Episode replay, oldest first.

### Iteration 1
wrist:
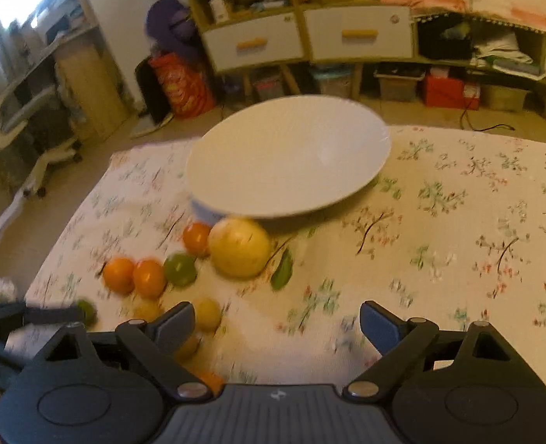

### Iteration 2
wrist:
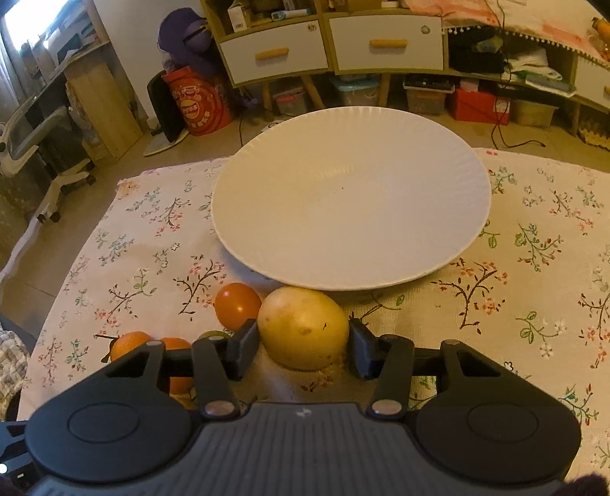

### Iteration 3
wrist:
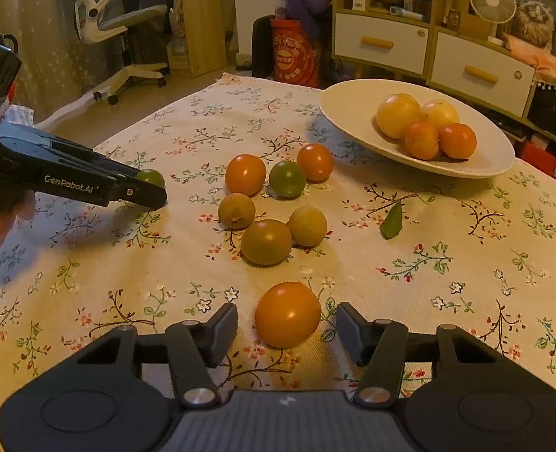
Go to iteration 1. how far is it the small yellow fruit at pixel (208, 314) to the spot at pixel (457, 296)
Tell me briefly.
Around 18.2 centimetres, point to point.
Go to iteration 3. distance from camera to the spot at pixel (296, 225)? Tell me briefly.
Maybe 19.0 centimetres.

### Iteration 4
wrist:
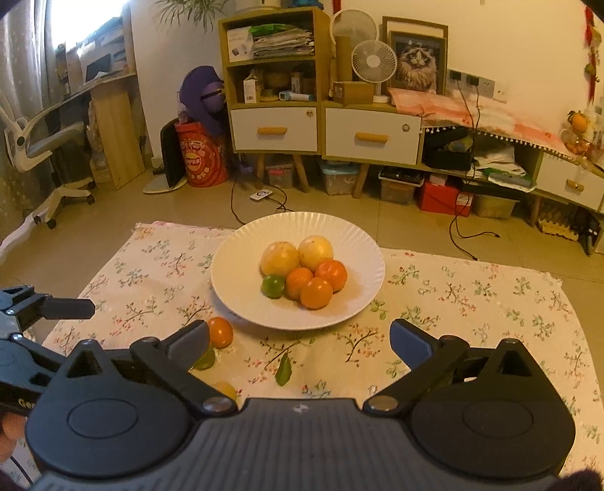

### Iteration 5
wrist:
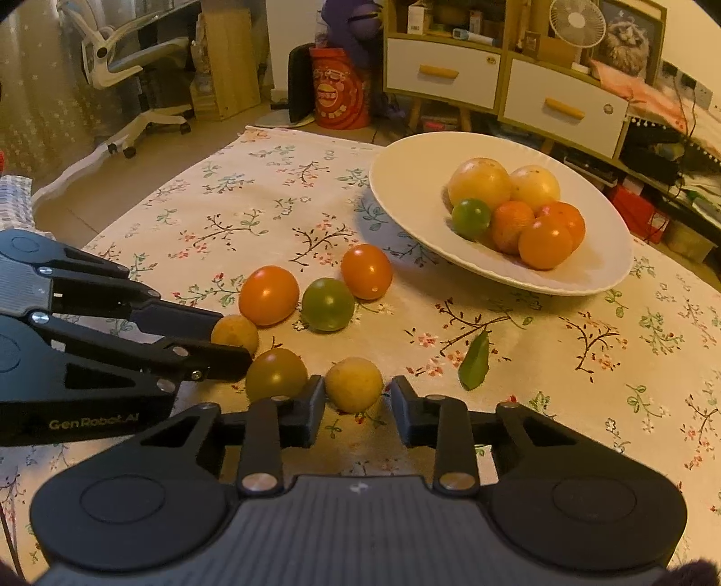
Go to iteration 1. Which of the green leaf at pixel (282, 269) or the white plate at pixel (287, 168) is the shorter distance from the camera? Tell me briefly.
the green leaf
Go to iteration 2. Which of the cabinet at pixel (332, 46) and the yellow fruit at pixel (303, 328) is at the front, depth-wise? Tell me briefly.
The yellow fruit is nearer.
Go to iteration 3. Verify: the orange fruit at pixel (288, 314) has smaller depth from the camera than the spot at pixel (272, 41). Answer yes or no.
yes
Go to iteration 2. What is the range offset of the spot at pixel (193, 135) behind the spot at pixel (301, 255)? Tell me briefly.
100.4 centimetres behind.
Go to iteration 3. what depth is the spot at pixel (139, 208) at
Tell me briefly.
Maybe 23.4 centimetres.
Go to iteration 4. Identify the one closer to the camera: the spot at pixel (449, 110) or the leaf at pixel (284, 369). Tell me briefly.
The leaf at pixel (284, 369) is closest.
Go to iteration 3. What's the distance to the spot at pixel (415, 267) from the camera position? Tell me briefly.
17.7 centimetres or so.
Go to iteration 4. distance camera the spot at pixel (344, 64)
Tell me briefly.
Maybe 90.8 centimetres.
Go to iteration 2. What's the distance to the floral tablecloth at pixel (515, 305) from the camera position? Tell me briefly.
14.3 centimetres or so.
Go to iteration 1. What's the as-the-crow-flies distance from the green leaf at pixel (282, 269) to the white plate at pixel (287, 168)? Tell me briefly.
Looks like 12.7 centimetres.
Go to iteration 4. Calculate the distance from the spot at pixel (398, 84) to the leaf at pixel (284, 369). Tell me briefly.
The distance is about 121.4 centimetres.
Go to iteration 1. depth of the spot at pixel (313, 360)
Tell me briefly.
Somewhere near 17.3 centimetres.
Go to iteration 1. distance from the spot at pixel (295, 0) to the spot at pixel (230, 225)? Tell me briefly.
Close to 95.6 centimetres.
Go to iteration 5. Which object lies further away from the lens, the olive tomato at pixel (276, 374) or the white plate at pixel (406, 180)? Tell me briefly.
The white plate sits farther back.
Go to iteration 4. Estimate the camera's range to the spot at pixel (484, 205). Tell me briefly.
I'd estimate 100.3 centimetres.
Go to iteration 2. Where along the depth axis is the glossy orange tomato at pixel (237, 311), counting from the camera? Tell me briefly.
Somewhere near 17.0 centimetres.
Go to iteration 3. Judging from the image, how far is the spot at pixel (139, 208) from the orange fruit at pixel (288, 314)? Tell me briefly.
Best guess: 16.6 centimetres.
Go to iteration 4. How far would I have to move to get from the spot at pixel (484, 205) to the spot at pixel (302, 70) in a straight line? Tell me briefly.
Estimated: 96.7 centimetres.
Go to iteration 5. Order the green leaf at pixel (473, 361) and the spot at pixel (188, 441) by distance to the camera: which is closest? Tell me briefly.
The spot at pixel (188, 441) sits closer.
